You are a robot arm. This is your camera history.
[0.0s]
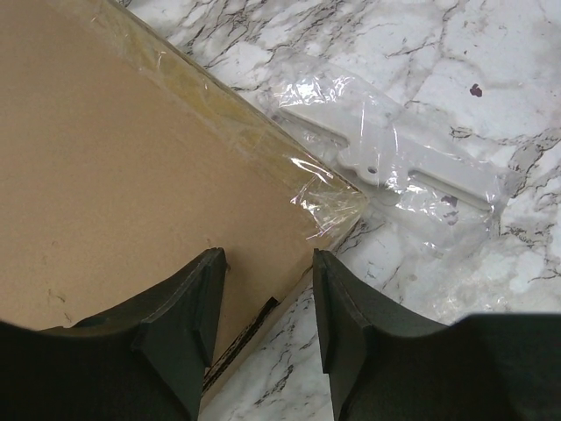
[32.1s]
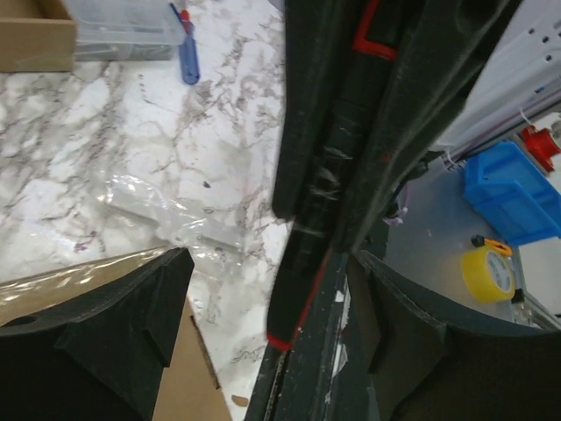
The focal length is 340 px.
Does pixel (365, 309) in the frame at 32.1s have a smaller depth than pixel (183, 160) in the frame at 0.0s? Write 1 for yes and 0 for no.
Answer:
1
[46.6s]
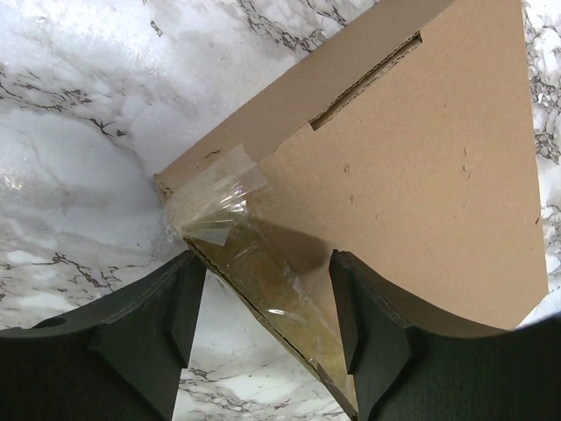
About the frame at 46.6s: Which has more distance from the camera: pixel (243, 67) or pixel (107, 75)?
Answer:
pixel (243, 67)
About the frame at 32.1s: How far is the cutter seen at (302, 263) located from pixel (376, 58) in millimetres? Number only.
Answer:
75
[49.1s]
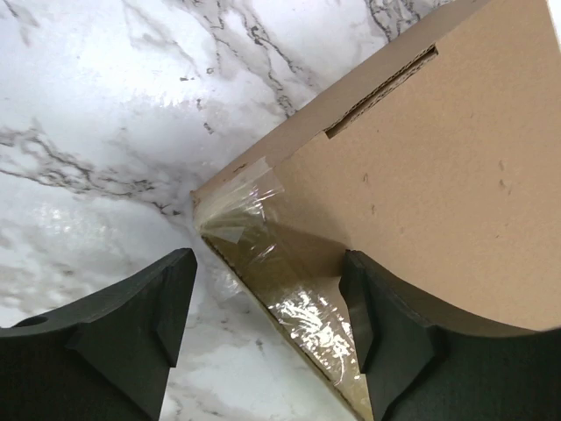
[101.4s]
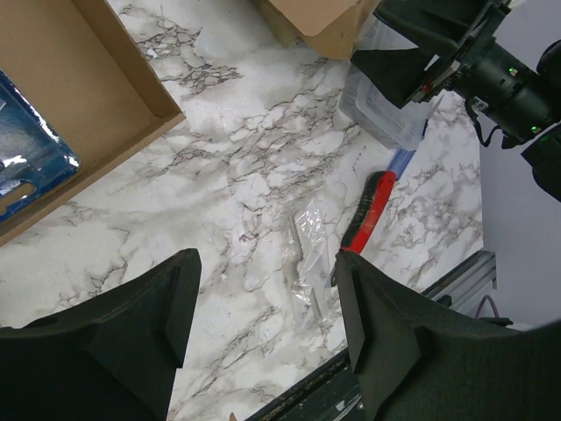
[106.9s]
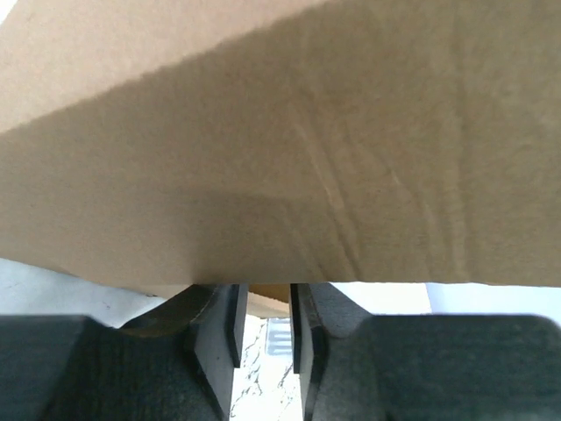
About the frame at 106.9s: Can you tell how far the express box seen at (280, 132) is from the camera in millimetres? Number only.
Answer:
52
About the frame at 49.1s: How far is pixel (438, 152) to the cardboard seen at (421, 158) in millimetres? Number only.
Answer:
9
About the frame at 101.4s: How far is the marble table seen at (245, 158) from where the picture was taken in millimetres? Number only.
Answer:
369
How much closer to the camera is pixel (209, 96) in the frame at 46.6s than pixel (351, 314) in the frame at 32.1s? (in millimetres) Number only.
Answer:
290
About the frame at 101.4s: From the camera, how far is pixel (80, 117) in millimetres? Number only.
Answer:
267
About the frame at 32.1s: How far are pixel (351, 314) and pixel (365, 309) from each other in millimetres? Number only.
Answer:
354
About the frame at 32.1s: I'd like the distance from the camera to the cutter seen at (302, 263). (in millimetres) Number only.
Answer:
132
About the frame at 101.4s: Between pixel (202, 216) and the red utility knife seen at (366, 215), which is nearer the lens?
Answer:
pixel (202, 216)
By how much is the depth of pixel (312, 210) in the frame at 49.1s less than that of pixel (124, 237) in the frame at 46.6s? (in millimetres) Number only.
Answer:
32
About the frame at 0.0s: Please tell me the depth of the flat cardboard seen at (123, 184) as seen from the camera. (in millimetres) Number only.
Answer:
173
